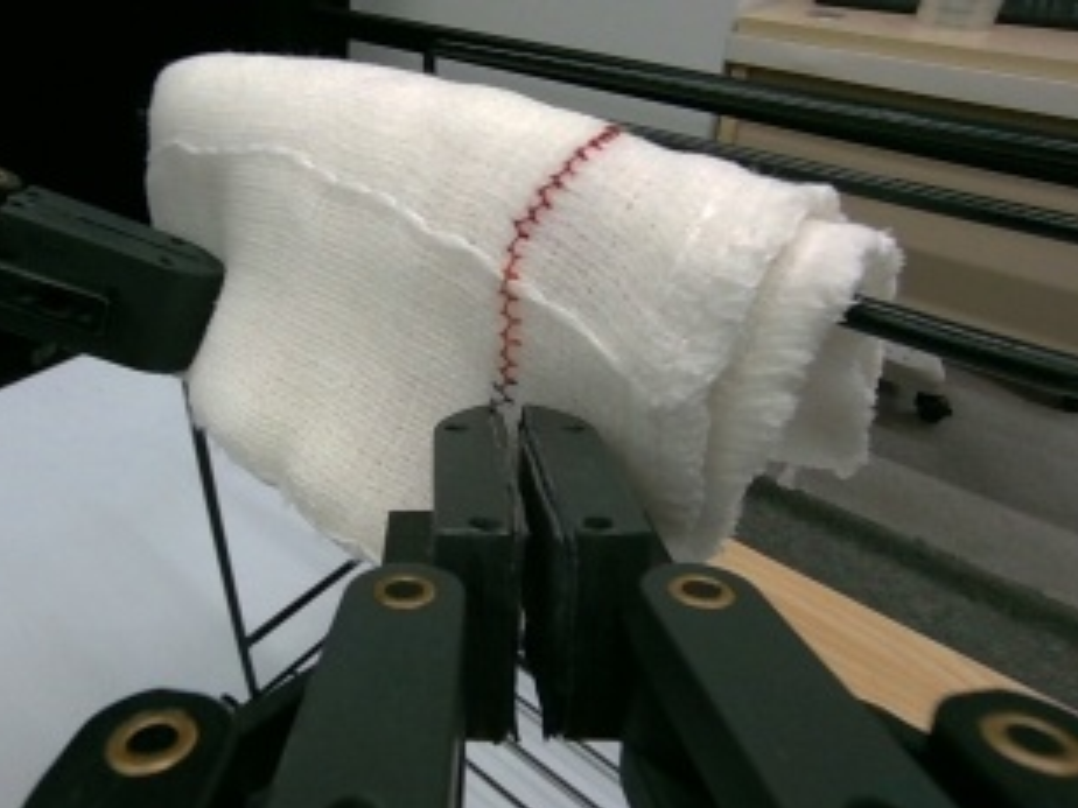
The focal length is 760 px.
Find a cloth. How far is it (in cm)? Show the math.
Location: (404, 264)
Edge pixels: (224, 282), (874, 403)
Apparent size = √((874 − 224)² + (403 − 282)²) = 661 px
Physical size ≈ 11.7 cm
Depth = focal length × physical size ÷ apparent size = 760 × 11.7 ÷ 661 = 13.5 cm
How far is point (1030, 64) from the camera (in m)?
0.97
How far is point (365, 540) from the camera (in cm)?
13.6
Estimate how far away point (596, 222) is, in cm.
11.1
